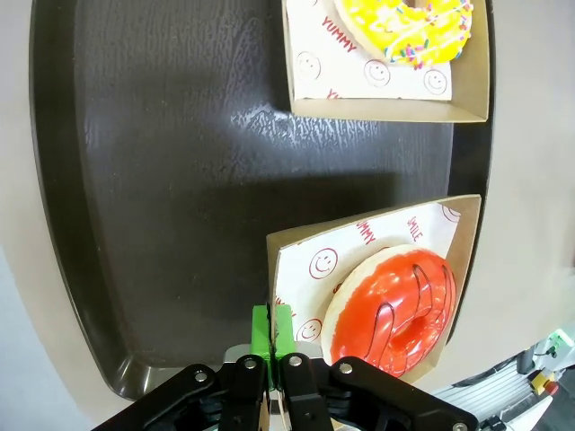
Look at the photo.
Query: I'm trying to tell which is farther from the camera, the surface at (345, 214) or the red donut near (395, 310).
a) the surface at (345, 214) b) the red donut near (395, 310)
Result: a
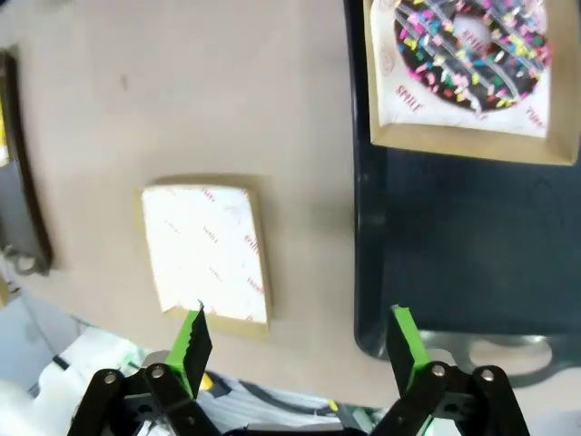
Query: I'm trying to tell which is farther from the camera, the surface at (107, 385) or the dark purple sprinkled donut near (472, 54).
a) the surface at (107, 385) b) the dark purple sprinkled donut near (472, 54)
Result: b
